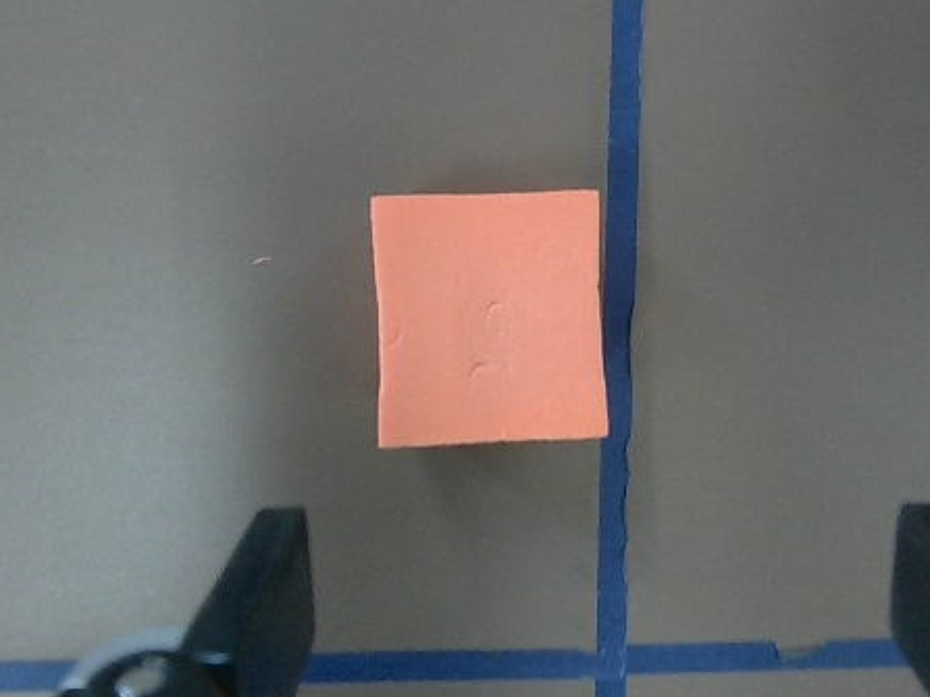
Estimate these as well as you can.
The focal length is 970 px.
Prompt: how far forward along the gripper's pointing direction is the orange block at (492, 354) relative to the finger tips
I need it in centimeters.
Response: Around 8.5 centimeters.

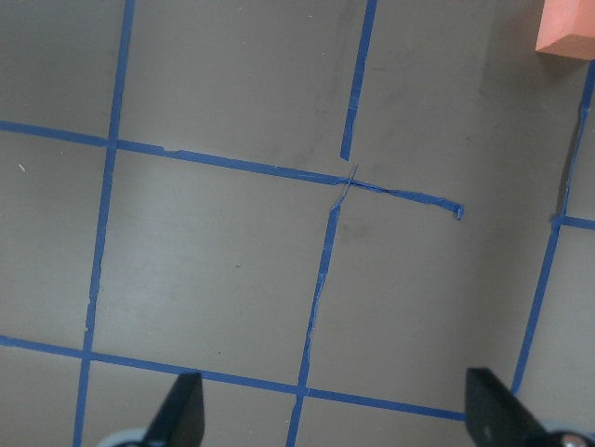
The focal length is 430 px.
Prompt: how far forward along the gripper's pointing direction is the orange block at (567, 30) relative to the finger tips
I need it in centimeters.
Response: Around 25.1 centimeters.

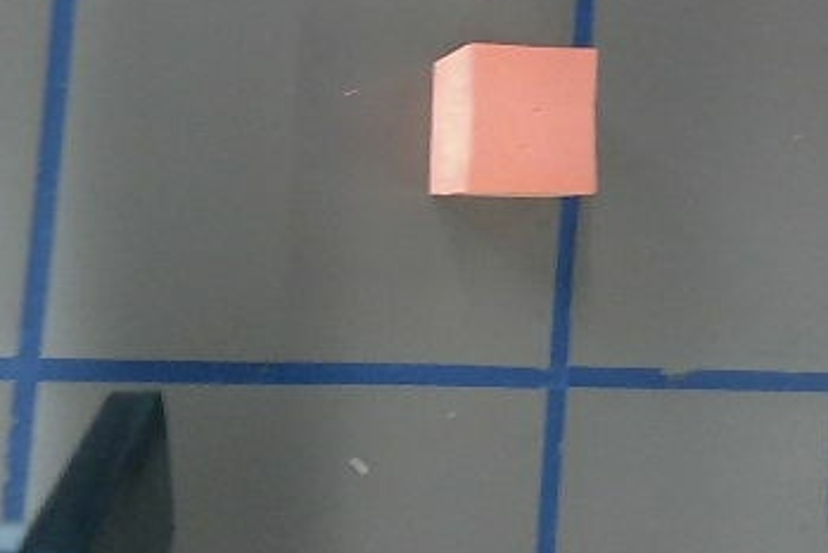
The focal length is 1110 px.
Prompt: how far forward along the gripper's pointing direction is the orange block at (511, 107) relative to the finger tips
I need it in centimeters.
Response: Around 31.1 centimeters.

